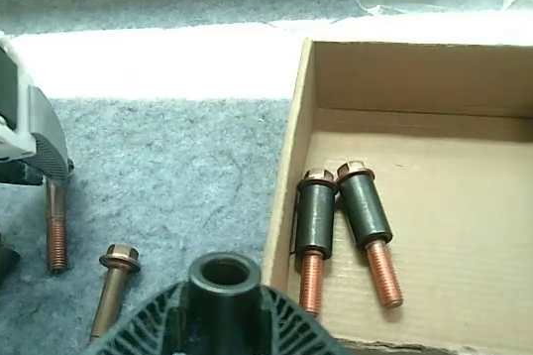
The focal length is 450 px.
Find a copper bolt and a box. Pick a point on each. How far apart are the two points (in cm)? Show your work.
Copper bolt: at (56, 188), depth ≈ 24.9 cm
Box: at (448, 121), depth ≈ 25.9 cm
Difference in the image plane ≈ 22.5 cm
Depth difference = 25.9 - 24.9 = 1.0 cm
Straight-line distance = sqrt(difference in the image plane^2 + depth difference^2) = sqrt(22.5^2 + 1.0^2) = 22.5 cm
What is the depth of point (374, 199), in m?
0.22
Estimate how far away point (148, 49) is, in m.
0.33
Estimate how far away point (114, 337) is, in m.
0.10
